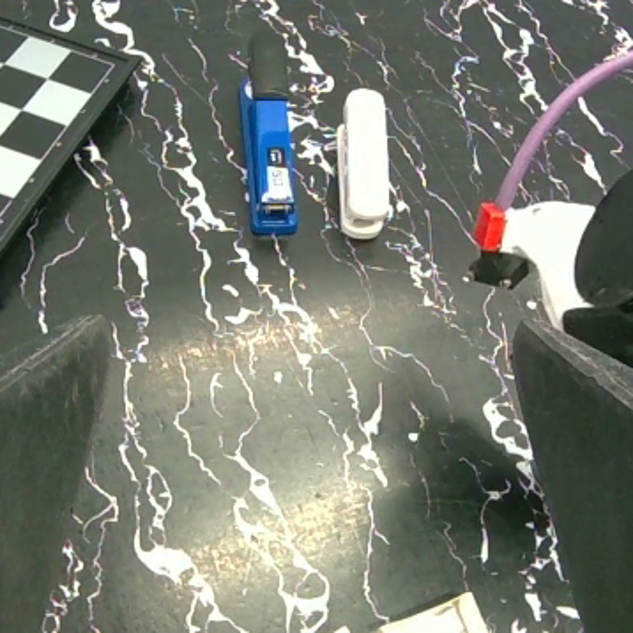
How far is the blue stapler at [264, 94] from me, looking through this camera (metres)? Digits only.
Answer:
0.491
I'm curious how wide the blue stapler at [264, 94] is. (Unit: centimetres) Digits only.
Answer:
3.2
